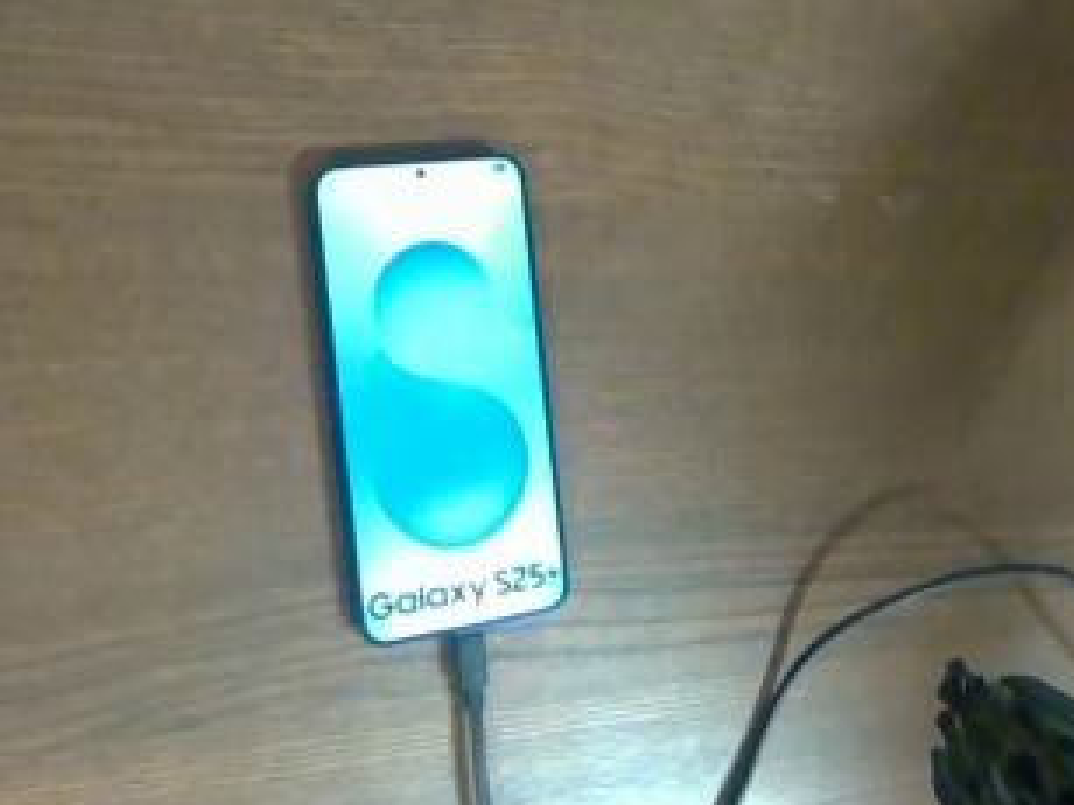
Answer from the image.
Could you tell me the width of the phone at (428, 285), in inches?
Approx. 2.9 inches
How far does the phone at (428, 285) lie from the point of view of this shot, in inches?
Approx. 15.0 inches
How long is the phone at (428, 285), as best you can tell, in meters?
Approx. 0.157 meters
